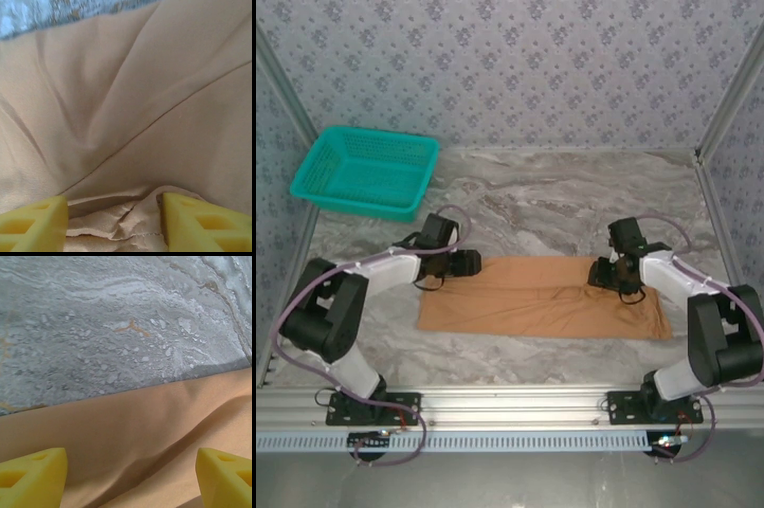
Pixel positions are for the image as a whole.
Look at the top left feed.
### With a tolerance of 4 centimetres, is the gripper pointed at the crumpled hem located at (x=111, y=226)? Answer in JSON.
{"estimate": true}

